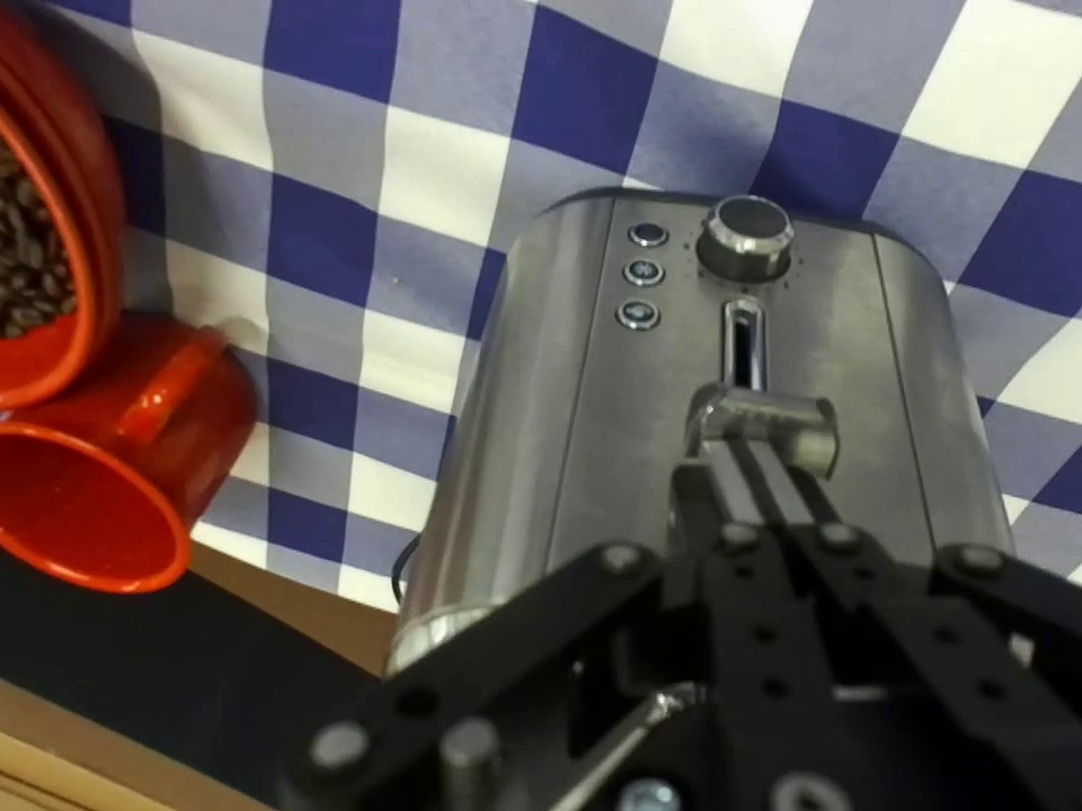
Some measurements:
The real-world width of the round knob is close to 24 mm.
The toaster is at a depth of 218 mm.
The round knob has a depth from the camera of 221 mm.
